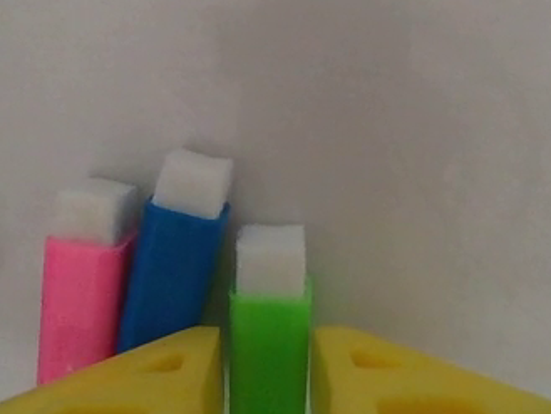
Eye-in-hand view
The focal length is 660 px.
What's the camera's distance to the pink cap @ column 86, row 299? Tell me briefly. -> Roughly 89 millimeters from the viewpoint.
What's the camera's distance to the blue cap @ column 171, row 267? Tell me briefly. -> Roughly 88 millimeters from the viewpoint.
What's the camera's distance to the green pen cap @ column 270, row 367? Tell me briefly. -> Roughly 88 millimeters from the viewpoint.
